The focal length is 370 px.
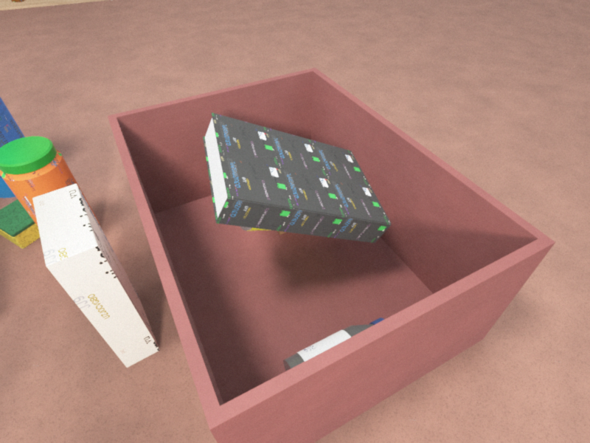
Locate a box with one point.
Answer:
(93, 273)

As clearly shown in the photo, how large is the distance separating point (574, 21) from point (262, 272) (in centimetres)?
139.4

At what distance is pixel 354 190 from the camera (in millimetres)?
410

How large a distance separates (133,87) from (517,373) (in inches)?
37.13

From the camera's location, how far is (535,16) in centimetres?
124.1

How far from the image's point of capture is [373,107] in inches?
31.97

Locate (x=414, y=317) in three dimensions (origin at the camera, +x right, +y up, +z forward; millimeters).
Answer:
(84, -67, 257)

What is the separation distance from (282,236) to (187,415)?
25.7 cm

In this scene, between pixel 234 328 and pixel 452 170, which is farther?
pixel 234 328

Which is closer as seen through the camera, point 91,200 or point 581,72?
point 91,200

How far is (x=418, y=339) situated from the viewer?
0.966ft

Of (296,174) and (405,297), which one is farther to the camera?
(405,297)

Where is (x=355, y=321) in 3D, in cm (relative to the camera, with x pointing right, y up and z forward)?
(7.3, -12.0, 44.0)

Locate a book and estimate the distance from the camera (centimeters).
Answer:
[288, 184], 36.0 centimeters

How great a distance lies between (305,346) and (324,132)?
1.076 ft

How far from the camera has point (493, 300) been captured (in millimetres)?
329

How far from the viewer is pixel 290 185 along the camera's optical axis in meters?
0.359

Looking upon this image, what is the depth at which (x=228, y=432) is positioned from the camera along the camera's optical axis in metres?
0.225

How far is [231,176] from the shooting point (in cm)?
32.7
